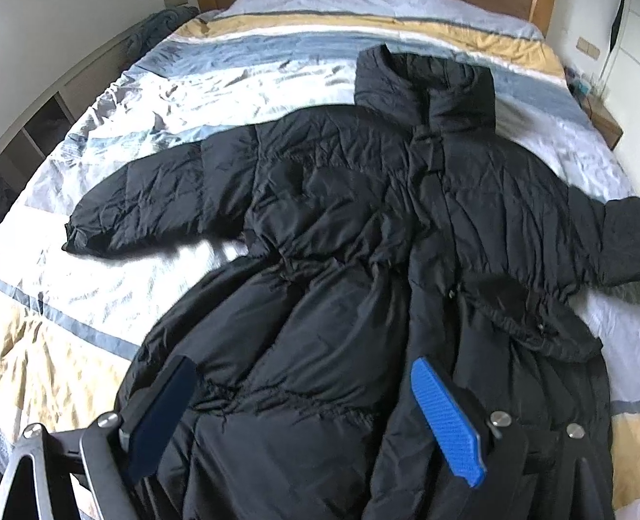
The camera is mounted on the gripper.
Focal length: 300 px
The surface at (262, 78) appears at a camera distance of 65 cm.
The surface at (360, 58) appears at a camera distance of 54 cm.
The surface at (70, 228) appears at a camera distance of 38 cm.
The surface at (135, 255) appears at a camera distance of 39 cm.
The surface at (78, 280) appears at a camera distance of 37 cm.
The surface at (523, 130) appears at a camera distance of 53 cm.
